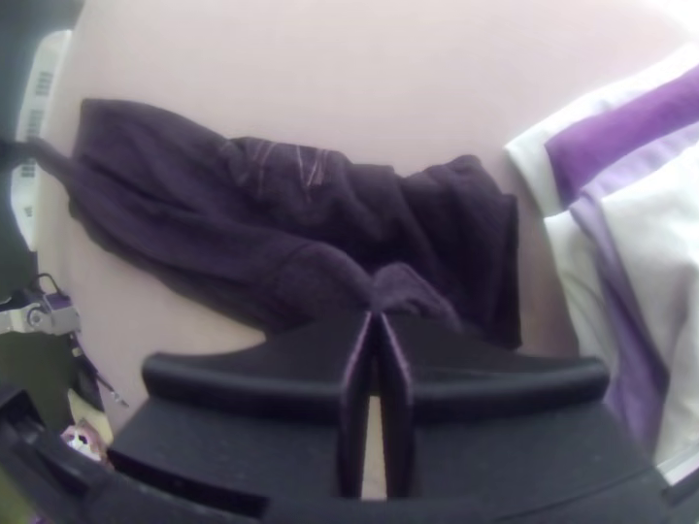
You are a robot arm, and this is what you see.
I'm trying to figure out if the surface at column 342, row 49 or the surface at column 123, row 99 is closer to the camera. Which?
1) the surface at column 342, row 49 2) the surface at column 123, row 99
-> 1) the surface at column 342, row 49
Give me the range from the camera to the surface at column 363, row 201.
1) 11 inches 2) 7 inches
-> 2) 7 inches
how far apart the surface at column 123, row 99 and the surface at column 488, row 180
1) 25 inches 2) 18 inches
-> 2) 18 inches
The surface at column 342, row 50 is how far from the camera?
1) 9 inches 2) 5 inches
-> 1) 9 inches
